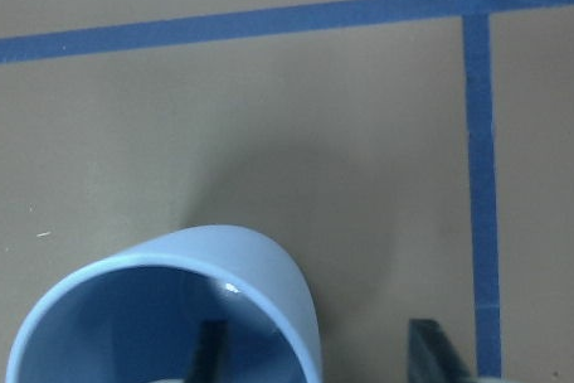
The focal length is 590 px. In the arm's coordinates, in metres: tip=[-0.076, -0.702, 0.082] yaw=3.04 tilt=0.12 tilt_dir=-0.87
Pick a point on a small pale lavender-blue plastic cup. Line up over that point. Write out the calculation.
Small pale lavender-blue plastic cup: at (112, 329)
Going straight down, the gripper lands at: (320, 354)
Gap right in the picture ≈ -0.071 m
Gap up in the picture ≈ -0.005 m, after correcting for the viewing angle (in raw pixels, the point is above the landing spot)
Picture right, in the arm's axes = (cos(yaw), sin(yaw)) = (cos(3.04), sin(3.04)) = (-0.995, 0.101)
Picture up, in the arm's axes = (-sin(yaw), cos(yaw)) = (-0.101, -0.995)
Move = gap right × picture right + gap up × picture up = -0.071 × (-0.995, 0.101) + (-0.005) × (-0.101, -0.995) = (0.071, -0.002) m
New position = tip + move = (-0.076, -0.702) + (0.071, -0.002) = (-0.005, -0.704) m
Length of the move = √(0.071² + (-0.002)²) = 0.071 m
Lined up to begin with (within 0.02 m)? 0.071 ≥ 0.02, so no
